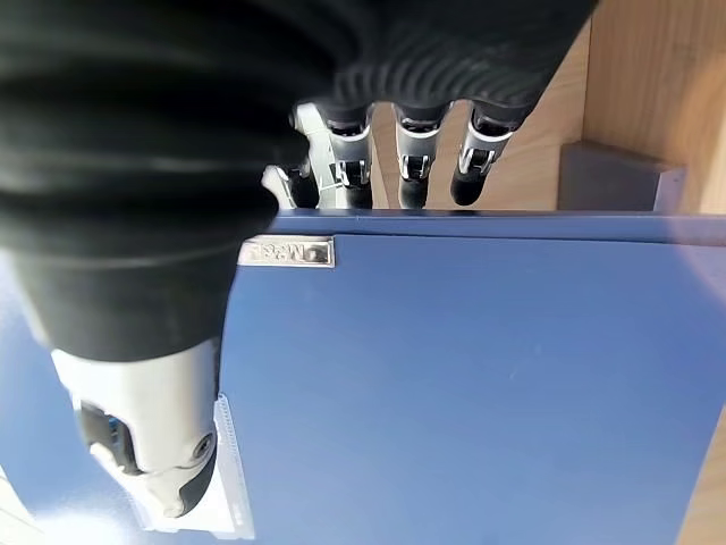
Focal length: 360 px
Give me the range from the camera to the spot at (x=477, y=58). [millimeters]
~67mm
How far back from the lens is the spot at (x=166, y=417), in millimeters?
~72mm
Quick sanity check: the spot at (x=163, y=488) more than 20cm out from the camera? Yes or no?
No
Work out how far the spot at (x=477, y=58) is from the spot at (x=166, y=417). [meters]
~0.092m
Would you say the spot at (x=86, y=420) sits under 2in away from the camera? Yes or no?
No
